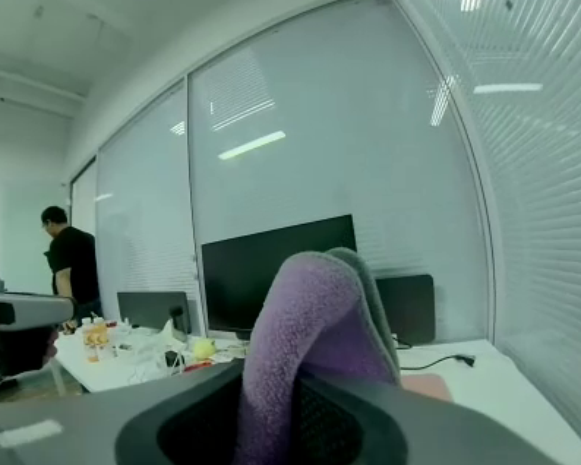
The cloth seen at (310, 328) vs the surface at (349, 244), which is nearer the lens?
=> the cloth seen at (310, 328)
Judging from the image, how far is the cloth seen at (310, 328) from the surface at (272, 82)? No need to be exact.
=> 124 cm
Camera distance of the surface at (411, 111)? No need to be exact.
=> 80 cm
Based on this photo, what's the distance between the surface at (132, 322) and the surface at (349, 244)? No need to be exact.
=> 164 cm
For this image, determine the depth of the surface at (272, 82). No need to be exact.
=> 103 cm
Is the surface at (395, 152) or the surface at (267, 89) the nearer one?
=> the surface at (395, 152)
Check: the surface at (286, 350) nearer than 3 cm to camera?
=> no
